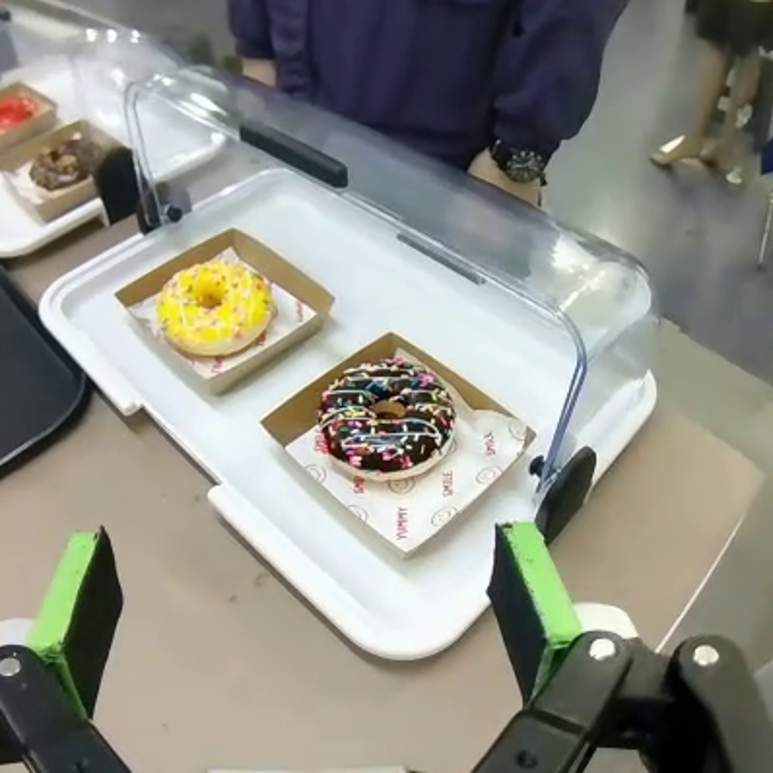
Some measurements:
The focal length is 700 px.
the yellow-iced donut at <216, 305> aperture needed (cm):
9.4
